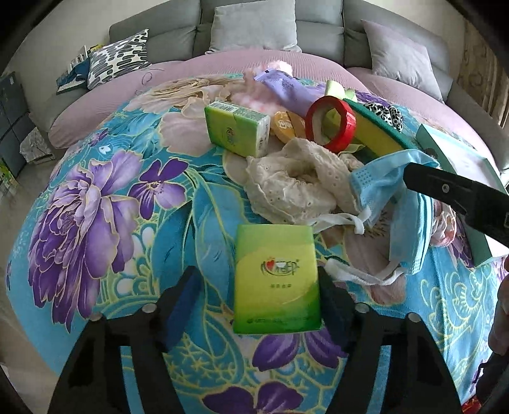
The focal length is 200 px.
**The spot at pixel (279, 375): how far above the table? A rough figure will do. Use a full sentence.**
Measured up from the table, the spot at pixel (279, 375) is at 0mm.

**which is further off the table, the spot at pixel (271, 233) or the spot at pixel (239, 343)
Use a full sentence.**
Of the spot at pixel (271, 233) and the spot at pixel (239, 343), the spot at pixel (271, 233) is higher.

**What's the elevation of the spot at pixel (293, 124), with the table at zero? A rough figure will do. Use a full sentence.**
Relative to the table, the height of the spot at pixel (293, 124) is 22mm.

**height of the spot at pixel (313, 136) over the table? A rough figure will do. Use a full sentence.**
Relative to the table, the height of the spot at pixel (313, 136) is 20mm.

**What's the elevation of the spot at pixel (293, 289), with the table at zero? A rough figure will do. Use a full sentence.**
Relative to the table, the height of the spot at pixel (293, 289) is 20mm.

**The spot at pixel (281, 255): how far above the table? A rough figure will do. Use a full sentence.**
Relative to the table, the height of the spot at pixel (281, 255) is 21mm.

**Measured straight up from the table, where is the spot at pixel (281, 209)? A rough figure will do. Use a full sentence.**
The spot at pixel (281, 209) is 16mm above the table.

